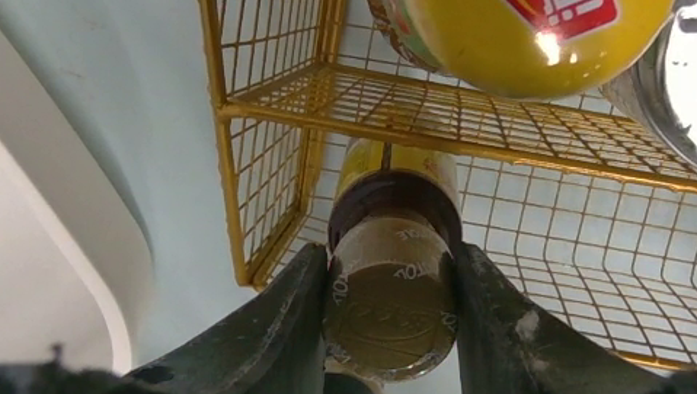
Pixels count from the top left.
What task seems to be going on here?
Moving a jar on or off a shelf
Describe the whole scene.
Two dark gripper fingers hold a jar-like container with a see-through end and a yellow label at the lower level of a gold wire rack. A shiny yellow container with a red patch and a silvery round container sit on the level above. The background is pale bluish, and a whitish object with a rounded corner is on the left.
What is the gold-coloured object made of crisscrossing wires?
It is a wire rack with shelves.
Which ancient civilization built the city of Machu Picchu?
Machu Picchu was built by the Inca in the fifteenth century.
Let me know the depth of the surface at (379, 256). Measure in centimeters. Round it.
12 cm
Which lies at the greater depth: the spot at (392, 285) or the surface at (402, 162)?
The surface at (402, 162)
